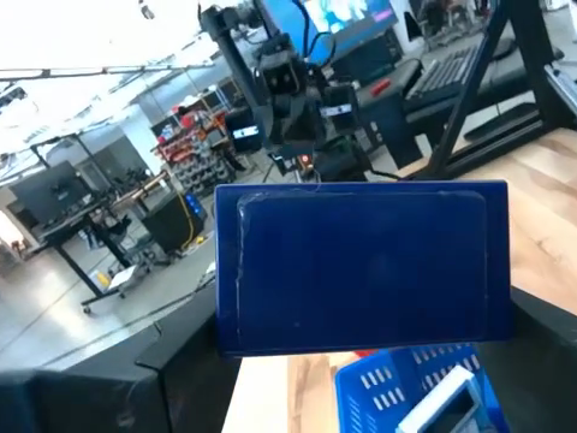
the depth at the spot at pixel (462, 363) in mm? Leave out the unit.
310
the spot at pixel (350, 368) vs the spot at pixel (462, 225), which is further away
spot at pixel (350, 368)
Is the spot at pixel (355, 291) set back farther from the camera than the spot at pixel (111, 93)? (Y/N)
N.
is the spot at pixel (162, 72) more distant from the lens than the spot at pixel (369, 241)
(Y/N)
Y.
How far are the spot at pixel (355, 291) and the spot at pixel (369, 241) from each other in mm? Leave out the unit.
10
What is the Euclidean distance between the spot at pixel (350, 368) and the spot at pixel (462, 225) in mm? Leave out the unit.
281
